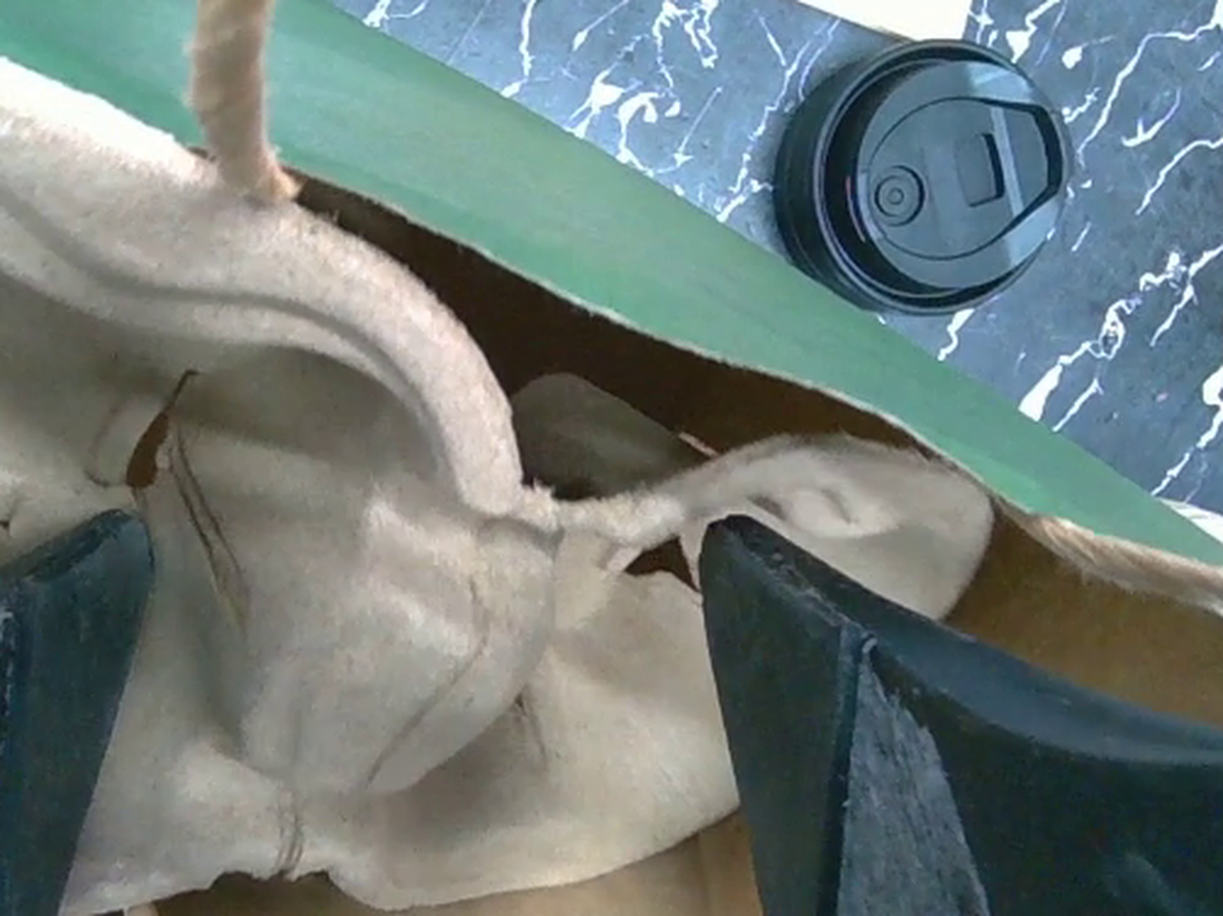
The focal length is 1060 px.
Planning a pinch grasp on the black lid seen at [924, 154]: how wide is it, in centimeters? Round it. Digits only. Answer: 9
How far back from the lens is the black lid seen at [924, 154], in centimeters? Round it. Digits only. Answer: 33
